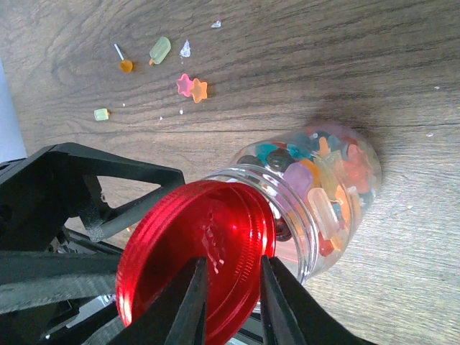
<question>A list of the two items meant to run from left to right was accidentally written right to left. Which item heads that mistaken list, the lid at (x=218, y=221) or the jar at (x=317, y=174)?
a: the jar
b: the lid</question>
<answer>a: the jar</answer>
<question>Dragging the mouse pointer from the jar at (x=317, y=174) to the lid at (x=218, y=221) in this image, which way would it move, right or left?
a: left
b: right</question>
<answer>a: left</answer>
